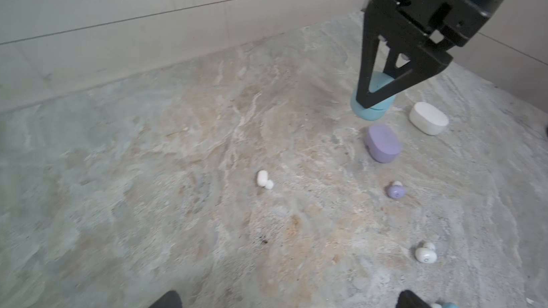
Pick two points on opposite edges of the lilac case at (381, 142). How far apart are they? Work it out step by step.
Actual size ≈ 4.6 cm
Opposite edges: (368, 150), (395, 135)
Size in pixels = √((395 - 368)² + (150 - 135)²) = 31 px
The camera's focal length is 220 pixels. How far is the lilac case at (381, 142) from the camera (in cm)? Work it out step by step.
Depth = focal length · actual size / size in pixels = 220 · 4.6 / 31 = 32.6 cm
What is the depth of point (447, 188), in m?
0.32
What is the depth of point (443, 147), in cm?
36.7
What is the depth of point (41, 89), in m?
0.38
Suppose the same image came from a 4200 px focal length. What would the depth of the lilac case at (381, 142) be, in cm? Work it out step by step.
Depth = focal length · actual size / size in pixels = 4200 · 4.6 / 31 = 623.2 cm
